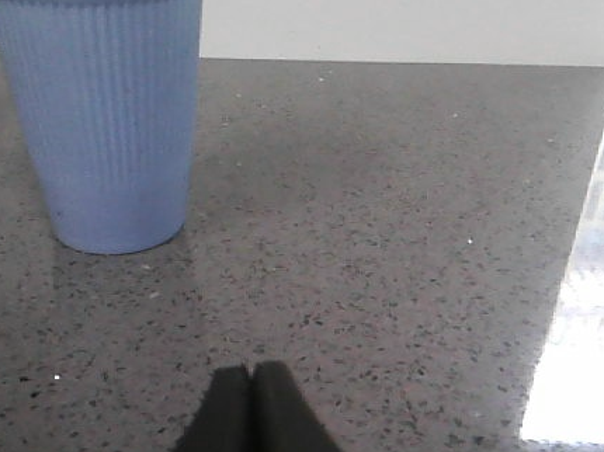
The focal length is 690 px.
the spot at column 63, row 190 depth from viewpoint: 25.9 centimetres
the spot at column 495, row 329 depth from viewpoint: 25.0 centimetres
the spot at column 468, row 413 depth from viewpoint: 21.1 centimetres
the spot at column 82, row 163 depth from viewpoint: 24.7 centimetres
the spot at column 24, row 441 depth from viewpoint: 18.7 centimetres
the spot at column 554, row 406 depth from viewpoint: 21.8 centimetres
